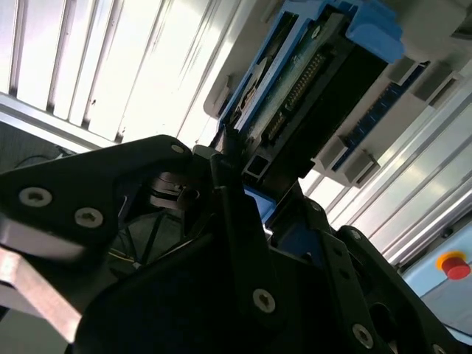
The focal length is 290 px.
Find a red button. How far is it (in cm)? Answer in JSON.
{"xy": [456, 268], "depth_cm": 37.1}
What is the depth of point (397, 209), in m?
0.391
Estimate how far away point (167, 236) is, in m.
1.400
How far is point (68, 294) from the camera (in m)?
0.061
